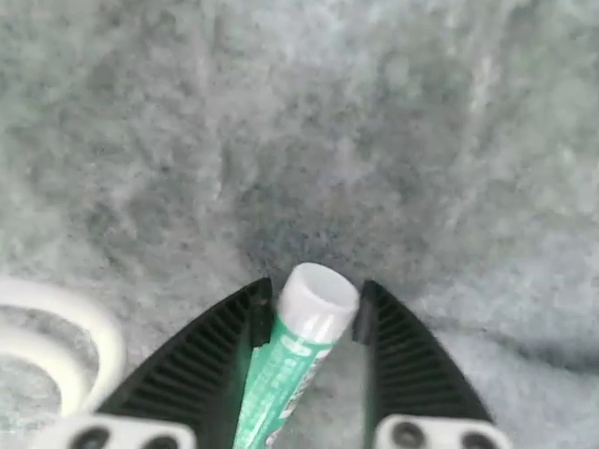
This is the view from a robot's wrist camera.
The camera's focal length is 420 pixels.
Range to the white cap? Answer in centimetres. A rough figure will do. Return JSON.
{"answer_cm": 12}

More than 5cm wide: is that true of the white cap? Return JSON.
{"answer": false}

